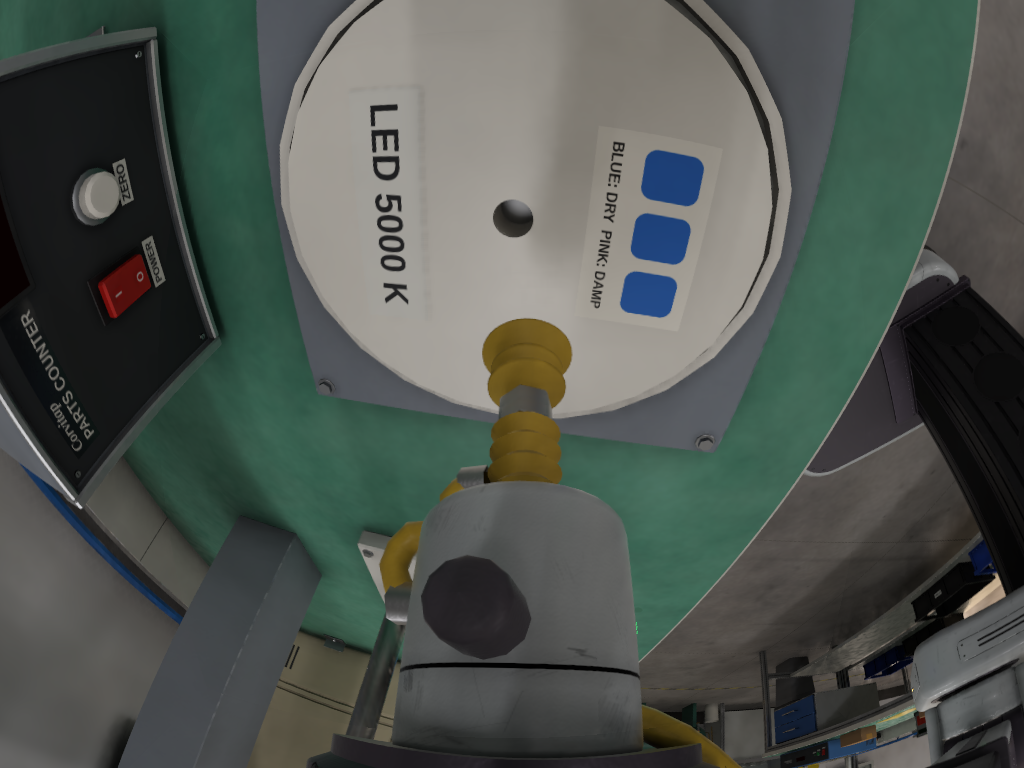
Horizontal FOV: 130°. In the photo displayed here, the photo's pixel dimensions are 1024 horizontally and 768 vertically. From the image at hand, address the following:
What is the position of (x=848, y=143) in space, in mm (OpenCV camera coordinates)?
(141, -101, 133)

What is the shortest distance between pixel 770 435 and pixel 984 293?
1.384m

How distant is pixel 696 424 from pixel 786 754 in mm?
3095

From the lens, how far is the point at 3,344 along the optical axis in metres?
0.100

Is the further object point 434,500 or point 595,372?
point 434,500

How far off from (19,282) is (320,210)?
0.469 ft

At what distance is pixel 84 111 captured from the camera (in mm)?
111

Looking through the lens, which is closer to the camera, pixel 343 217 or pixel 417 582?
pixel 417 582

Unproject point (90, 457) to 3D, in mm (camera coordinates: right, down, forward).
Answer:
(-214, 37, 156)

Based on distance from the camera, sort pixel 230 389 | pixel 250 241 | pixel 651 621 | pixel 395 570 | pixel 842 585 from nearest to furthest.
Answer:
pixel 395 570 < pixel 250 241 < pixel 230 389 < pixel 651 621 < pixel 842 585

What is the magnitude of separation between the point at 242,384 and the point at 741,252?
315 millimetres

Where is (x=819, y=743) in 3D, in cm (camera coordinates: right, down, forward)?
(168.3, 196.8, 148.9)

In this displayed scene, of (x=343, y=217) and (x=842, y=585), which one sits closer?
(x=343, y=217)

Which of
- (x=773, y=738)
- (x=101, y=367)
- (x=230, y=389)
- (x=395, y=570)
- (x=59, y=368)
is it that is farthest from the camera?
(x=773, y=738)

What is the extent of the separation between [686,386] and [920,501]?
209.0 cm

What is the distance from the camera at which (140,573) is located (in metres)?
0.503

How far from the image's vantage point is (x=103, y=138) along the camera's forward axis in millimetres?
128

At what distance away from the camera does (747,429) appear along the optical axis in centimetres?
23.8

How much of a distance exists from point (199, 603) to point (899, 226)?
1.990 feet

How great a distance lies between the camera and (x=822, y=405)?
0.218 meters

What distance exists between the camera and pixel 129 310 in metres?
0.175

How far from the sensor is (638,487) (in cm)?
28.3

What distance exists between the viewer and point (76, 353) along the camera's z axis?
143 millimetres
